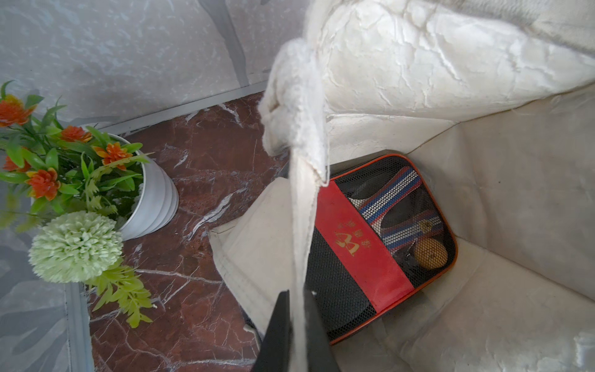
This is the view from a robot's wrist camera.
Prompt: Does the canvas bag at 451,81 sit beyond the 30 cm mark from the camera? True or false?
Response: false

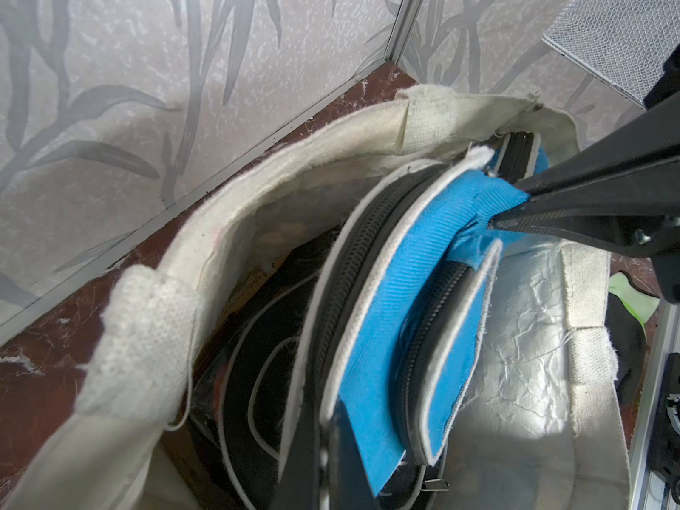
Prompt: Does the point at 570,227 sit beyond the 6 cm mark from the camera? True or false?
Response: true

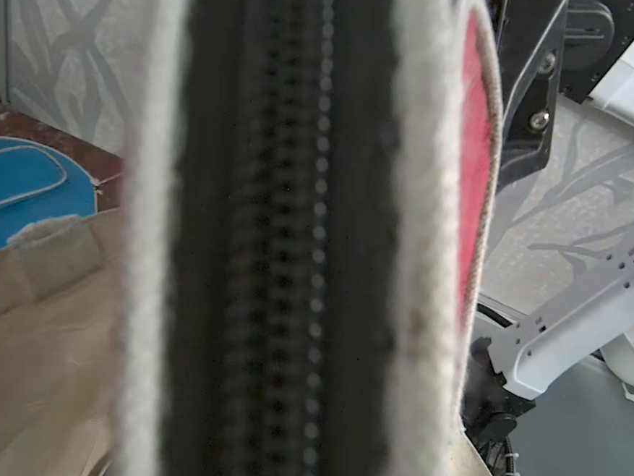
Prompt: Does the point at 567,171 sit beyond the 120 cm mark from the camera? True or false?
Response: false

